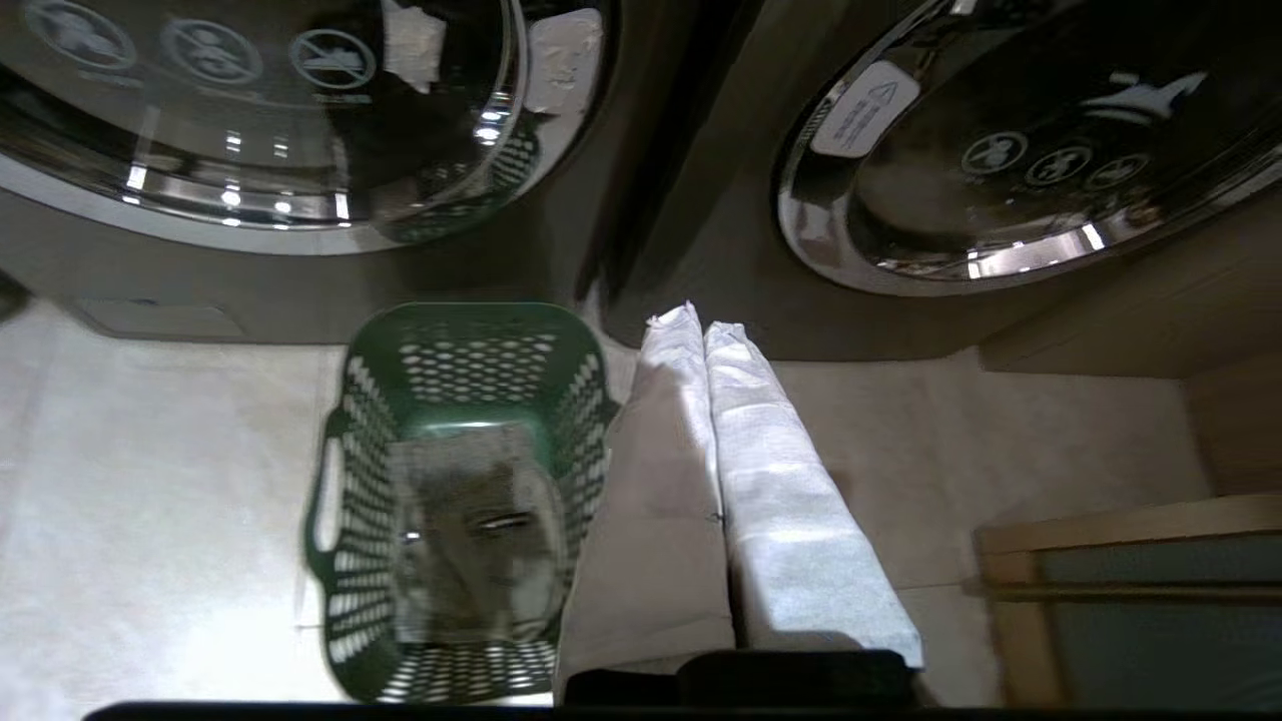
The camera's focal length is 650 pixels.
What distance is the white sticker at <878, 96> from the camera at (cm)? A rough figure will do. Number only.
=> 50
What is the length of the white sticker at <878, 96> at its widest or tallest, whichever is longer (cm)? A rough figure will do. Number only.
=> 9
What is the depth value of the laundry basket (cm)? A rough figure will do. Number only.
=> 81
